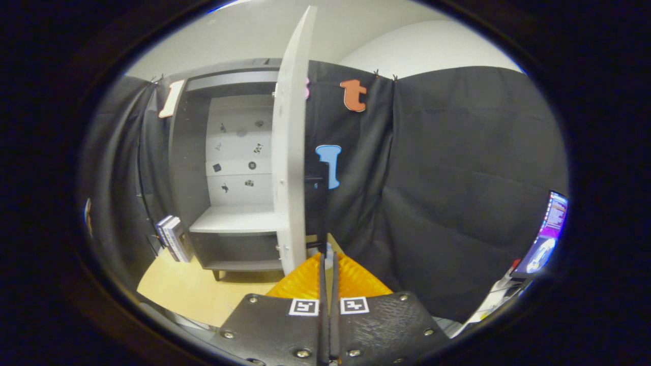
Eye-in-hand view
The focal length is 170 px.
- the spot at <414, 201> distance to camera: 89 cm
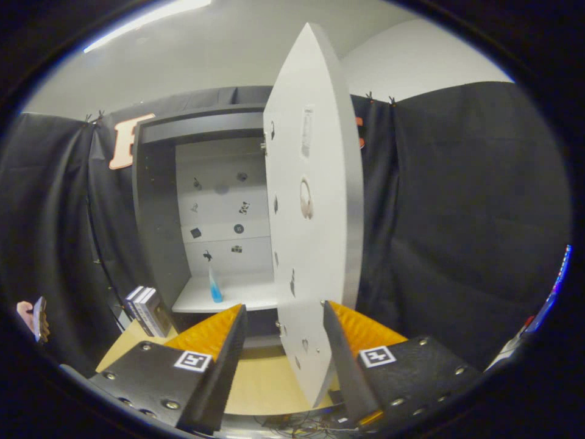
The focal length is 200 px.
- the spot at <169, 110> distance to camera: 71 cm
